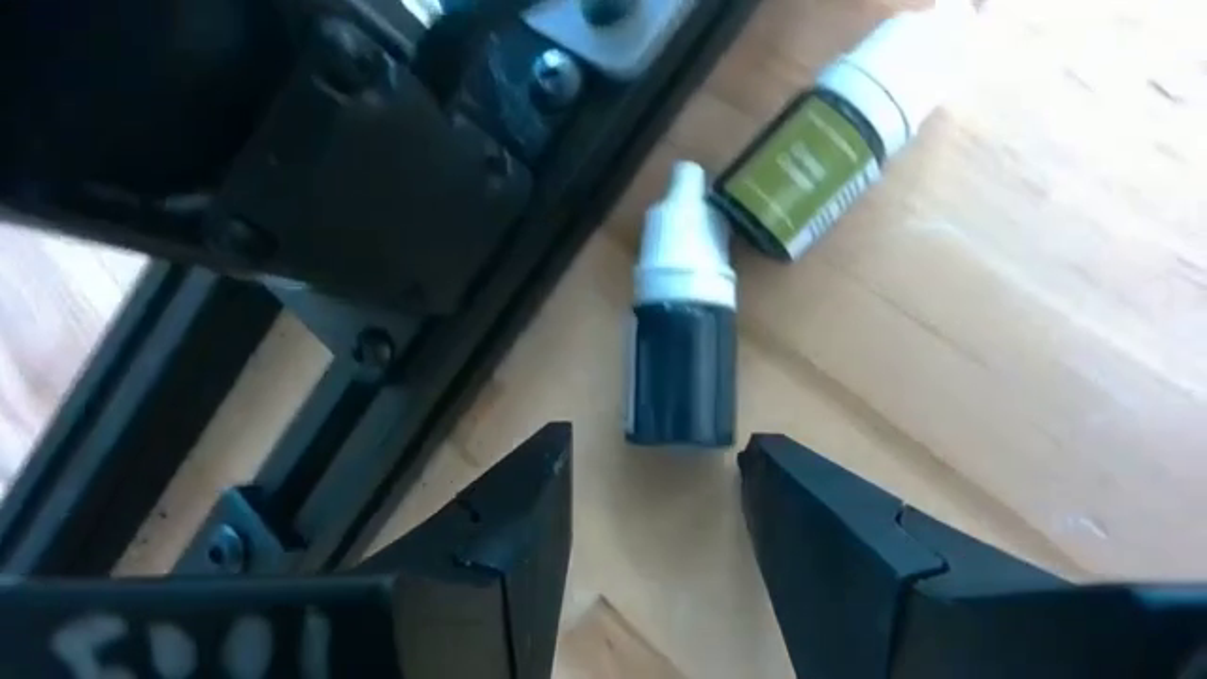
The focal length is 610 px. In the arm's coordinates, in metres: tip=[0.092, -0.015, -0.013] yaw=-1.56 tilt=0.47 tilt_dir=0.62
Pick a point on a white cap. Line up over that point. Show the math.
White cap: at (685, 272)
Spot straight below the gripper: (665, 453)
Gap right in the picture ≈ 0.005 m
Gap up in the picture ≈ 0.032 m
Picture right, in the arm's axes = (cos(yaw), sin(yaw)) = (cos(-1.56), sin(-1.56)) = (0.011, -1.000)
Picture up, in the arm's axes = (-sin(yaw), cos(yaw)) = (1.000, 0.011)
Move = gap right × picture right + gap up × picture up = 0.005 × (0.011, -1.000) + 0.032 × (1.000, 0.011) = (0.032, -0.005) m
Target = tip + move = (0.092, -0.015) + (0.032, -0.005) = (0.124, -0.020) m
Length of the move = √(0.032² + (-0.005)²) = 0.032 m
Already lined up (within 0.02 m)? 0.032 ≥ 0.02, so no
